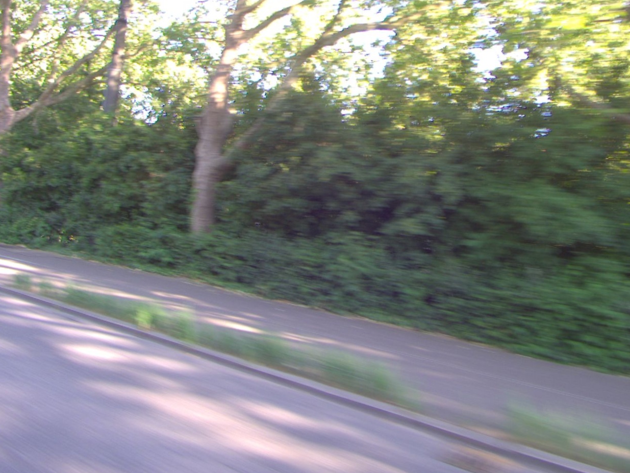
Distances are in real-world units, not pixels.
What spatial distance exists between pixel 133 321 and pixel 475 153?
21.6 ft

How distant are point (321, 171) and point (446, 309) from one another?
3.61 meters

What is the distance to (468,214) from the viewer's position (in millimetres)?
9418

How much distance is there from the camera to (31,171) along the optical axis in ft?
66.2

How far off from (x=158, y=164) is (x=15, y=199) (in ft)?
27.2

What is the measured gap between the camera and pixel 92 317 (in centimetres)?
774

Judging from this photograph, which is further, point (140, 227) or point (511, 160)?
point (140, 227)

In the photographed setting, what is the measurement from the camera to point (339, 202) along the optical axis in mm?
11431

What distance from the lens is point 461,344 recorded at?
27.8ft

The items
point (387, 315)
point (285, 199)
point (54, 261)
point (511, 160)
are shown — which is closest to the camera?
point (511, 160)

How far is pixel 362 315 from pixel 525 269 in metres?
3.22

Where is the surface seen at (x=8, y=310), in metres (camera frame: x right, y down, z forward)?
(-4.59, 1.08, 7.81)

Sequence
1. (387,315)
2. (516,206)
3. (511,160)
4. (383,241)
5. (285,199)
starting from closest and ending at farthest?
(516,206), (511,160), (387,315), (383,241), (285,199)

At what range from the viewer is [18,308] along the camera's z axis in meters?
8.11

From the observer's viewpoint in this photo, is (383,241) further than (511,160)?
Yes

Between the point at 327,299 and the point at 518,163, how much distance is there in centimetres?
456

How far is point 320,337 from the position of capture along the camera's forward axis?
773cm

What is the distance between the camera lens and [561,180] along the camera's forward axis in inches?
360

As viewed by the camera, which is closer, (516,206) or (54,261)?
(516,206)

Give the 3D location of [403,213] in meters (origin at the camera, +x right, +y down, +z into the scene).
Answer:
(1.95, -0.48, 10.94)

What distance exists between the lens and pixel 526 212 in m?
8.13

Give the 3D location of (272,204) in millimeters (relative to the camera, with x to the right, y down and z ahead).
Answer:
(-957, -710, 11670)

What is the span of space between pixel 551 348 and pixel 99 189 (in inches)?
543
